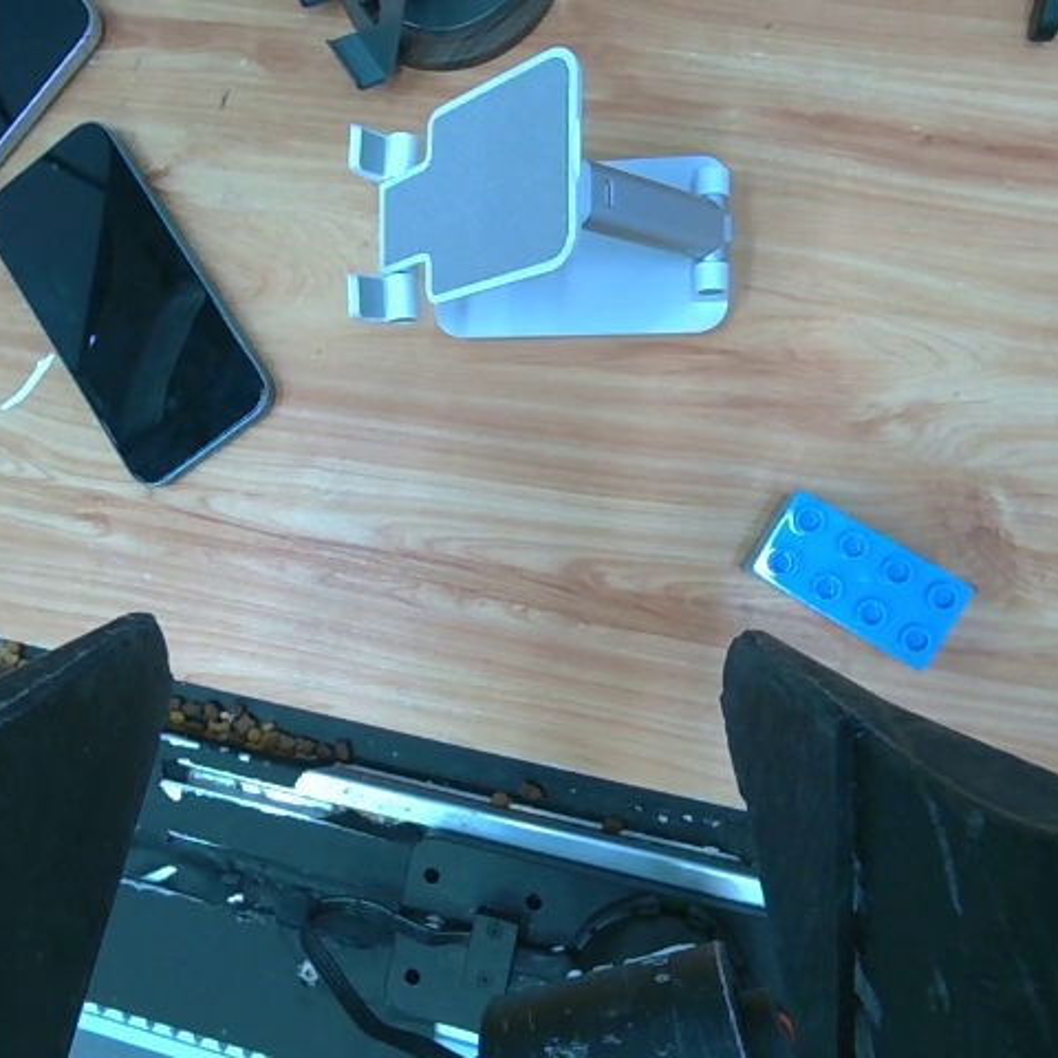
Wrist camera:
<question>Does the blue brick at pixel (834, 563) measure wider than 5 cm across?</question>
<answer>No.</answer>
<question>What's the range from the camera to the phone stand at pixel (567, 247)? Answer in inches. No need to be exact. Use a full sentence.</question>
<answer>The phone stand at pixel (567, 247) appears at a camera distance of 10 in.</answer>
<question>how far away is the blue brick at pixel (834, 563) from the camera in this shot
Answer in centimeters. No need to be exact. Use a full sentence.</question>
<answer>The estimated depth of the blue brick at pixel (834, 563) from the camera is 31 cm.</answer>
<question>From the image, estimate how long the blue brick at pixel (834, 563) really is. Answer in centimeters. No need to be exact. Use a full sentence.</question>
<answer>The span of the blue brick at pixel (834, 563) along its longest direction is 6 cm.</answer>
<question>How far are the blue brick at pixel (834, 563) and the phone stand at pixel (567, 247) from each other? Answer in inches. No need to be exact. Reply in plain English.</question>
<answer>Straight-line distance, the blue brick at pixel (834, 563) to the phone stand at pixel (567, 247): 5 in.</answer>
